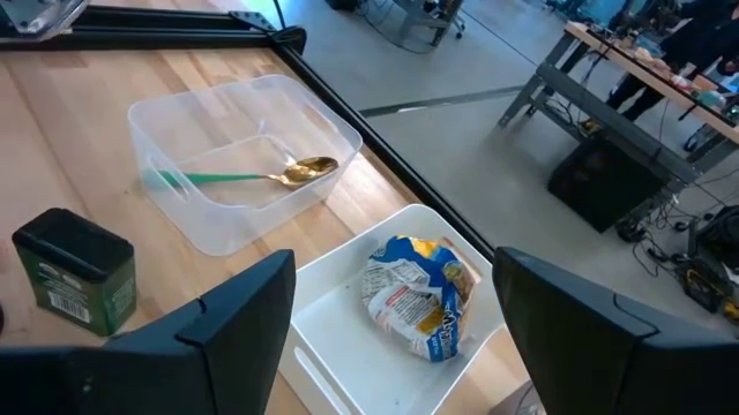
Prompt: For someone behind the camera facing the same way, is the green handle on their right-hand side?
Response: No.

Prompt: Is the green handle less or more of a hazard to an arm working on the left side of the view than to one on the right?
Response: More.

